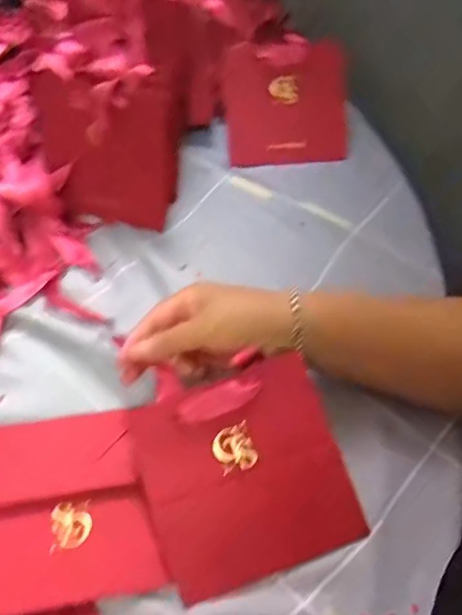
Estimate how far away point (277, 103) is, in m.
0.57
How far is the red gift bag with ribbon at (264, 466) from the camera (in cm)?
35.8
